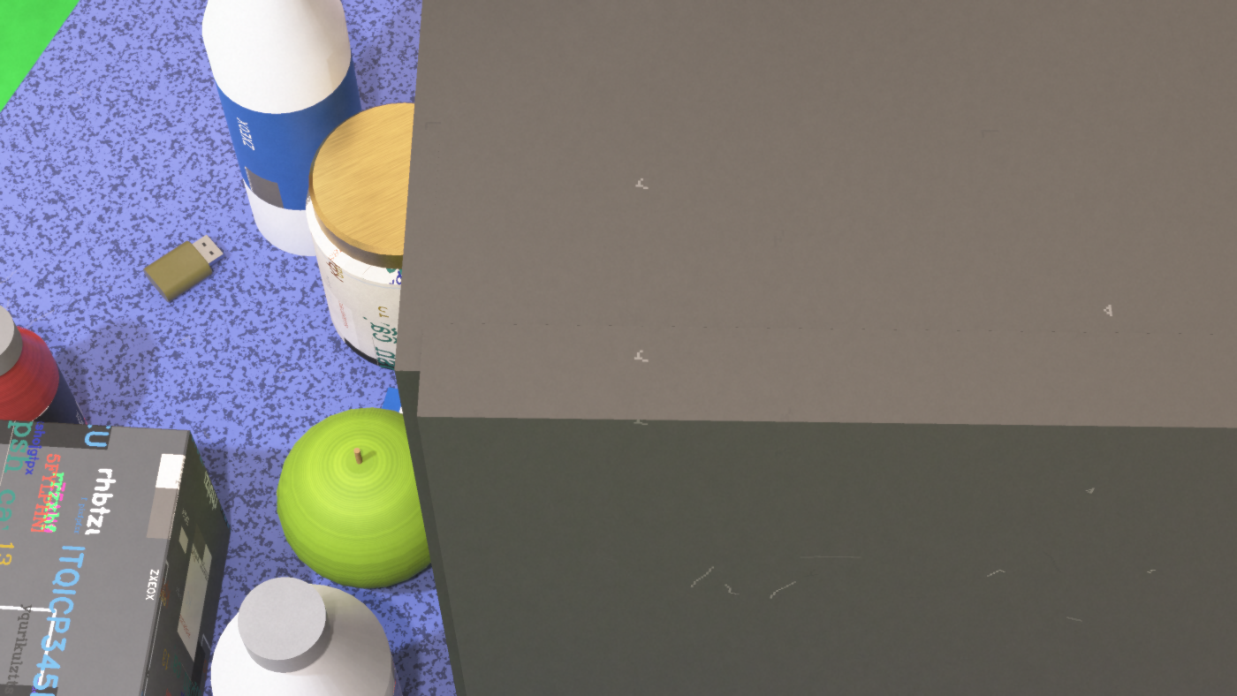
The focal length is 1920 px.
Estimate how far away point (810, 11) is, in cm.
28.8
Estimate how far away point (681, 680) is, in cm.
34.3
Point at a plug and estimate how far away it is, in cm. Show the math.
Position in the image: (183, 267)
Opposite edges: (154, 286), (216, 245)
Apparent size = √((216 − 154)² + (286 − 245)²) = 74 px
Real size ≈ 3.5 cm
Depth = focal length × real size / apparent size = 1920 × 3.5 / 74 = 90.8 cm
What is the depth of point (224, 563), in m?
0.836
